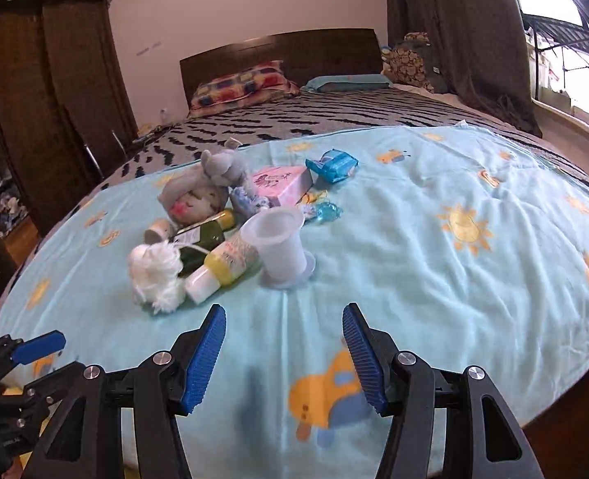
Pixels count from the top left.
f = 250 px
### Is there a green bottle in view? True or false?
True.

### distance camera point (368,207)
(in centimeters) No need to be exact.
The distance from the camera to point (368,207) comes out to 24 cm.

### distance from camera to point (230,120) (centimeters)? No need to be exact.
Along the camera's viewing axis, point (230,120) is 105 cm out.

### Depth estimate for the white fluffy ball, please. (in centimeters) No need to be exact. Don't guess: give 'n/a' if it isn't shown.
From the lens, the white fluffy ball is about 17 cm away.

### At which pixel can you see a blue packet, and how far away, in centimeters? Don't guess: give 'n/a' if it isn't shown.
(334,164), 29 cm

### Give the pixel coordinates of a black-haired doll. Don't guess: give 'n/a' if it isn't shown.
n/a

